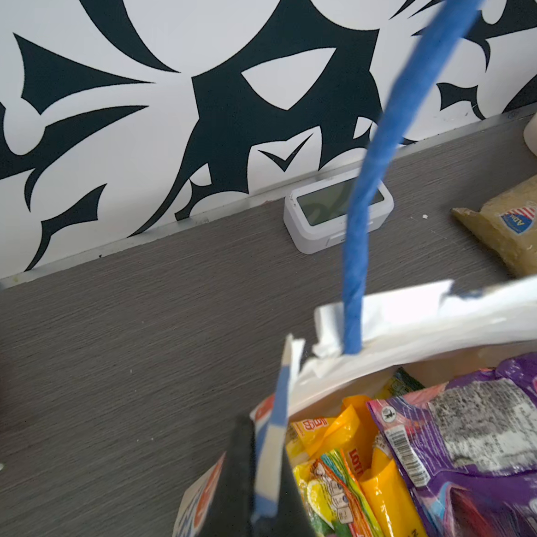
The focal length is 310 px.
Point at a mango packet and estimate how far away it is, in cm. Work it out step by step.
Location: (384, 487)
Edge pixels: (369, 505), (407, 489)
Size in the image = sqrt((407 - 369)^2 + (505 - 489)^2) = 41 px
True size ≈ 2.7 cm
Depth = focal length * true size / size in the image = 310 * 2.7 / 41 = 20.4 cm
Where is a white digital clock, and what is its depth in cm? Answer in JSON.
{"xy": [316, 203], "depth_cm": 40.4}
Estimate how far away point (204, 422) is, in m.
0.33
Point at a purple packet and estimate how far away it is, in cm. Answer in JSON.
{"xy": [522, 449], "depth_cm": 17.4}
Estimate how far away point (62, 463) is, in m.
0.31
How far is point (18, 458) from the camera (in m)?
0.32
